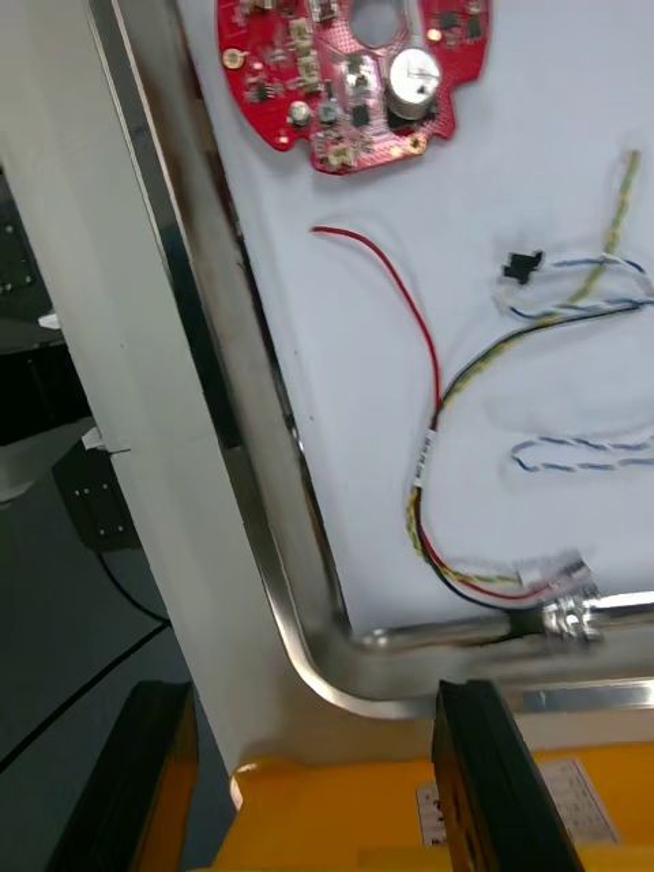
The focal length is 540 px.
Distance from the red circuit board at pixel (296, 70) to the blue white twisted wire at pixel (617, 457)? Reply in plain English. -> 7.1 inches
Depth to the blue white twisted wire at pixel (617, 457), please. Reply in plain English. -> I'd estimate 8.0 inches.
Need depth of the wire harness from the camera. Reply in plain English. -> Approximately 8.9 inches.
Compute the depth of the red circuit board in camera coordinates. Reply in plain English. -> That's 7.1 inches.
